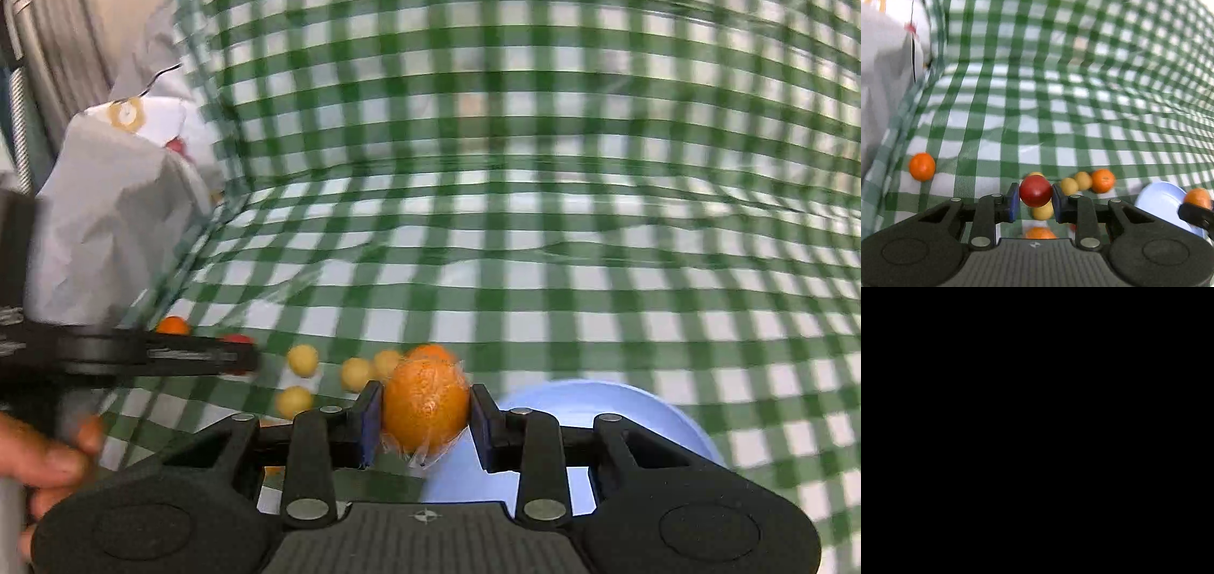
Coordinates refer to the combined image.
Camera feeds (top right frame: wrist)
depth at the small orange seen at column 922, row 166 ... 20.2 cm
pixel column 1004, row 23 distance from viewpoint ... 34.9 cm
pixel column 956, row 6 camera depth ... 29.2 cm
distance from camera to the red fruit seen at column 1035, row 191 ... 13.8 cm
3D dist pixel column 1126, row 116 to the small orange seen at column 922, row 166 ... 41.8 cm
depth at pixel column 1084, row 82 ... 43.7 cm
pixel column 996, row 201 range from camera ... 9.9 cm
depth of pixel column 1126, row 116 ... 40.1 cm
